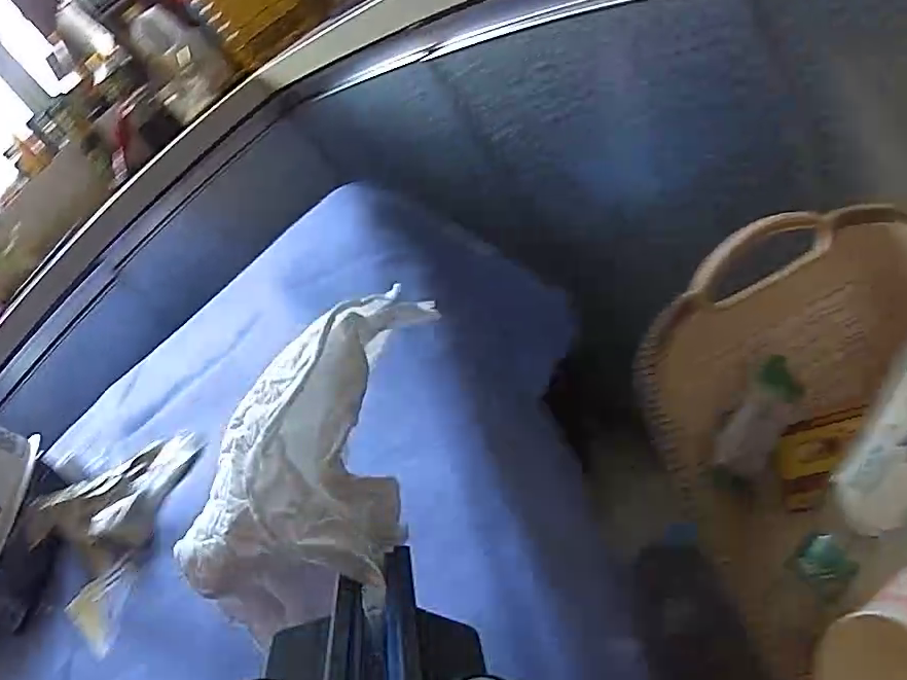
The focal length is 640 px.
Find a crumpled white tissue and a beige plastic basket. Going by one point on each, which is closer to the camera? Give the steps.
Crumpled white tissue: at (302, 468), depth ≈ 12.9 cm
Beige plastic basket: at (709, 303), depth ≈ 34.2 cm
Comparison: 12.9 < 34.2
Closer: crumpled white tissue
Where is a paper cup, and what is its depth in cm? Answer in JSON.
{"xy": [883, 648], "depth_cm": 19.7}
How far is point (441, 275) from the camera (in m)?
0.360
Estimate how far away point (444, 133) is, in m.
0.695
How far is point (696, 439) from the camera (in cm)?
33.6
